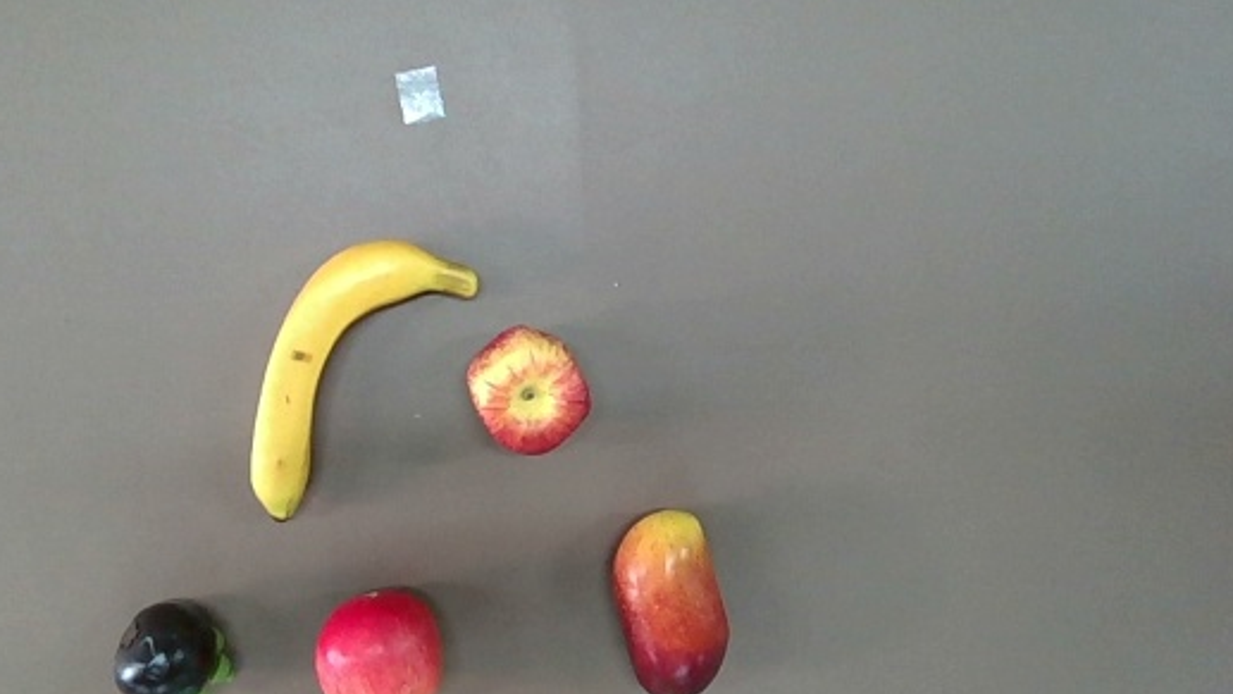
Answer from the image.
Operator: Would a finger opening of 0.1 meters be wide enough for the apple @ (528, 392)? (yes/no)
Robot: yes
Operator: To drag the long yellow banana across to the apple, does it go up or down in the image?
Robot: down
